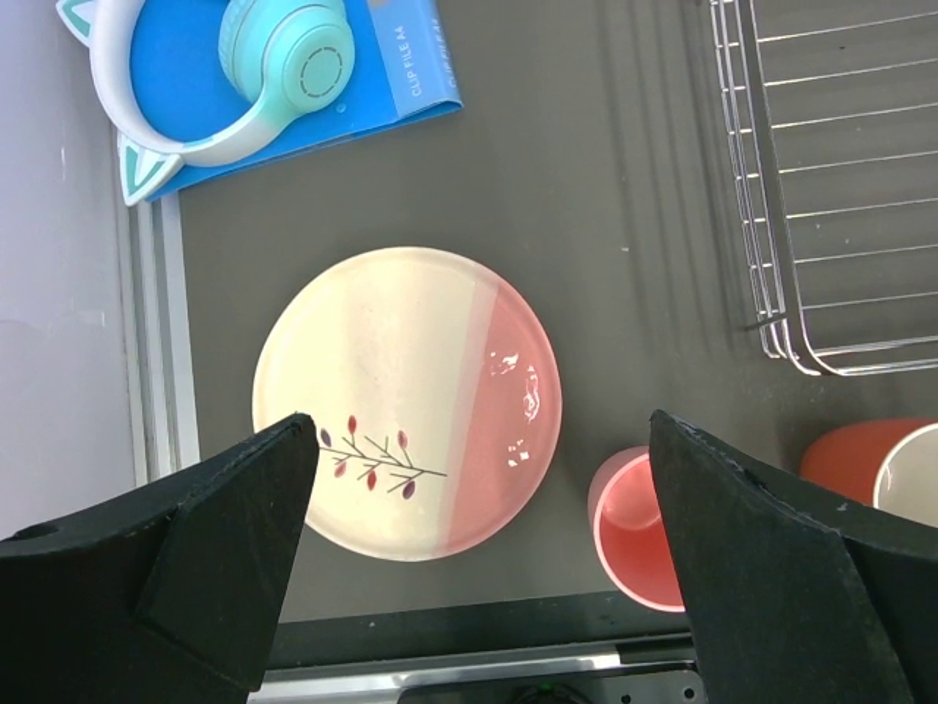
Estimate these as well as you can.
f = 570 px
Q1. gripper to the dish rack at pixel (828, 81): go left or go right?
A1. Right, judging by the image.

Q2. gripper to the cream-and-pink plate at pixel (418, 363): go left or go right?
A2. Left, judging by the image.

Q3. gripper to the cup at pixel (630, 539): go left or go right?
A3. Right, judging by the image.

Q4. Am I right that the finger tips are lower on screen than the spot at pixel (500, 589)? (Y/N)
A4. N.

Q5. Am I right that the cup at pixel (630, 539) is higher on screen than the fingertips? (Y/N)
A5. N.

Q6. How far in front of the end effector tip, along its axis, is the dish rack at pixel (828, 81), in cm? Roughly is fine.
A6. Roughly 31 cm ahead of the tips.

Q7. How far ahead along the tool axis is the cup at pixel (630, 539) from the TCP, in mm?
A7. About 59 mm.

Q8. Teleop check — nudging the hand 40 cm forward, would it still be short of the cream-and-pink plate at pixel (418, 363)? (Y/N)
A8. N

